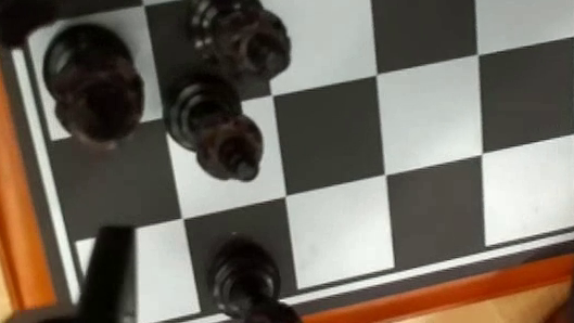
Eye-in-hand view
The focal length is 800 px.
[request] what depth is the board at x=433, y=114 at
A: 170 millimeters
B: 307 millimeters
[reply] B
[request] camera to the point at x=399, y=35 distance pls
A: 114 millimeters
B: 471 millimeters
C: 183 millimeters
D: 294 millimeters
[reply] D
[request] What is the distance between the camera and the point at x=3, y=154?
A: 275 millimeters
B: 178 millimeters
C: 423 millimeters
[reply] A
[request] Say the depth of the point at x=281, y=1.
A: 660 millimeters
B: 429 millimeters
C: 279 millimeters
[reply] C
